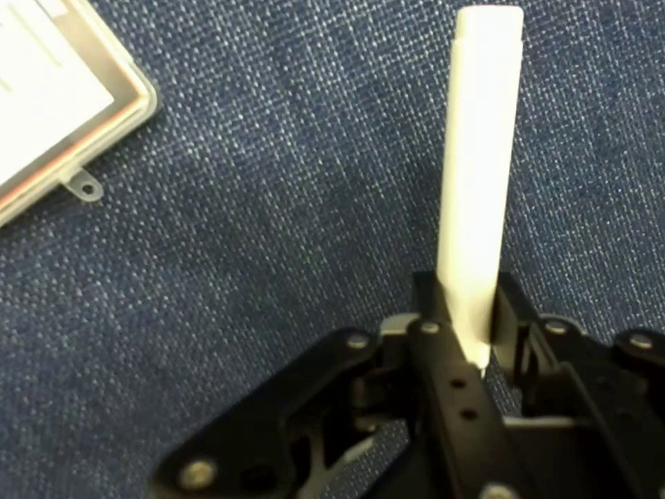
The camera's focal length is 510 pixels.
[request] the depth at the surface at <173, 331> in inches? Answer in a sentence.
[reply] From where the picture was taken, the surface at <173, 331> is about 9.4 inches away.
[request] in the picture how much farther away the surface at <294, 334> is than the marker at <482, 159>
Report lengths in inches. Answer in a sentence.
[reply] How much farther the surface at <294, 334> is than the marker at <482, 159> from the camera: 4.0 inches.
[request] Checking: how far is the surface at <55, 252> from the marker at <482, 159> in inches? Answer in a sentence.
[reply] The distance from the surface at <55, 252> to the marker at <482, 159> is 7.4 inches.
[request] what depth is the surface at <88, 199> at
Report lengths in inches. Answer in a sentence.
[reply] The scene depth at the surface at <88, 199> is 8.5 inches.
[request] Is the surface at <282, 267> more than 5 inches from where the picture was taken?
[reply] Yep.
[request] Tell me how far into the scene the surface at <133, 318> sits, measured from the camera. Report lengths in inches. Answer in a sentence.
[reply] From the viewpoint of this photo, the surface at <133, 318> is 9.4 inches away.
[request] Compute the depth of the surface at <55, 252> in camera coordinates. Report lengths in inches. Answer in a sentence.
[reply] The distance between the lens and the surface at <55, 252> is 9.1 inches.
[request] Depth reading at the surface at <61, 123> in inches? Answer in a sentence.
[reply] The scene depth at the surface at <61, 123> is 7.7 inches.
